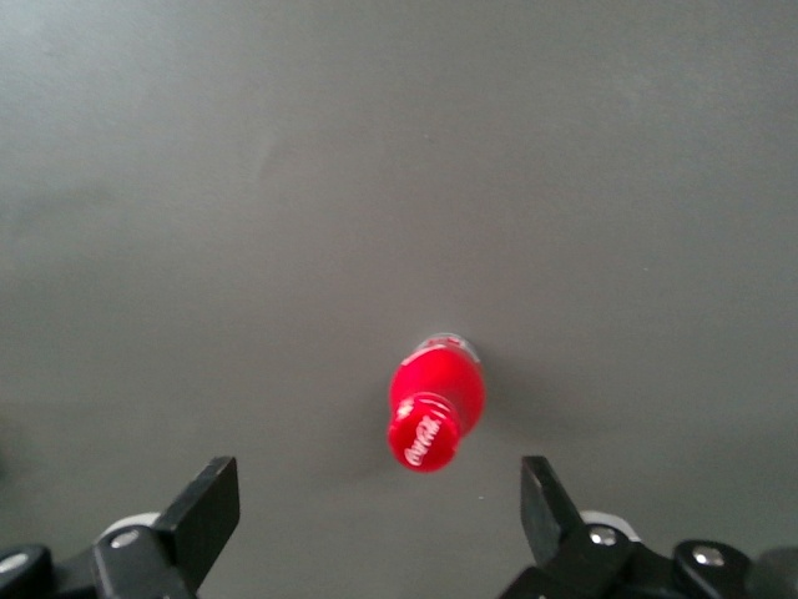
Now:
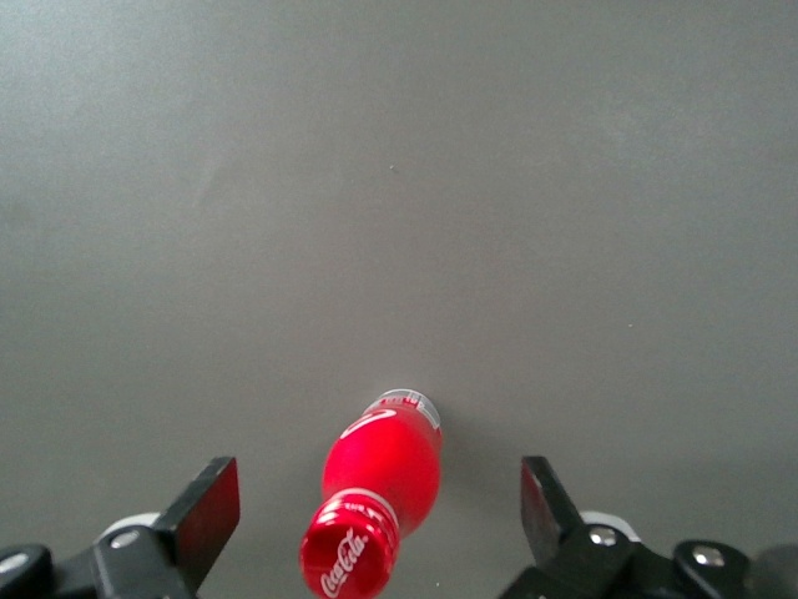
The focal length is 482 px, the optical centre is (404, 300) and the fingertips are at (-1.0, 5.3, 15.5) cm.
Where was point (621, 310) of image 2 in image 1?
[639, 256]
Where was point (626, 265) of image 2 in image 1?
[643, 215]
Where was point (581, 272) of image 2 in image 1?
[602, 224]
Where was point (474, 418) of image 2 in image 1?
[511, 356]
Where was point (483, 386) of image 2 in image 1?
[517, 327]
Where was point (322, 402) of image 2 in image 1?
[374, 346]
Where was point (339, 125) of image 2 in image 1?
[378, 100]
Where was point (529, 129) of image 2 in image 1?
[550, 94]
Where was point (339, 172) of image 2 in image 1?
[380, 143]
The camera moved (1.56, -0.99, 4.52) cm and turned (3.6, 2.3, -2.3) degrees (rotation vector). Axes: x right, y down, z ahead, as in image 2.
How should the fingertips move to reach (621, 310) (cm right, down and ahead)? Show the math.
Match in image 1: (639, 256)
Lens distortion: small
Corrected for the turn = (639, 256) rotated by (-3.6, -2.3, 2.3) degrees = (616, 296)
Shift in y = 296 − 310 = -14 px
Pixels from centre = 296 − 300 = -4 px
Depth = (focal length × move down − pixels from centre × move ahead) ÷ shift = (482 × (-0.99) − (-4) × 4.52) ÷ (-14) = (-477.18 − (-18.08)) ÷ (-14) = -459.1 ÷ (-14) = 32.8 cm
Right of the camera = (x − centre x) × depth ÷ focal length = (621 − 404) × 32.8 ÷ 482 = 14.8 cm
Down from the camera = (y − centre y) × depth ÷ focal length = (310 − 300) × 32.8 ÷ 482 = 0.7 cm
From the fingertips = (right, down, depth) − fingertips = (14.8, 0.7, 32.8) − (-1.0, 5.3, 15.5) = (15.8, -4.6, 17.3) cm
Between the fingers? no
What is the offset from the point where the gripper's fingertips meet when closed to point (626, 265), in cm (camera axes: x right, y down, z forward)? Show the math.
Match in image 1: (643, 215)
Lens distortion: small
Corrected for the turn = (643, 215) rotated by (-3.6, -2.3, 2.3) degrees = (620, 256)
Shift in y = 256 − 265 = -9 px, too small to triangulate
Depth by eye ≈ 32.0 cm
Right of the camera = (x − centre x) × depth ÷ focal length = (626 − 404) × 32.0 ÷ 482 = 14.7 cm
Down from the camera = (y − centre y) × depth ÷ focal length = (265 − 300) × 32.0 ÷ 482 = -2.3 cm
From the fingertips = (right, down, depth) − fingertips = (14.7, -2.3, 32.0) − (-1.0, 5.3, 15.5) = (15.7, -7.6, 16.5) cm
Between the fingers? no
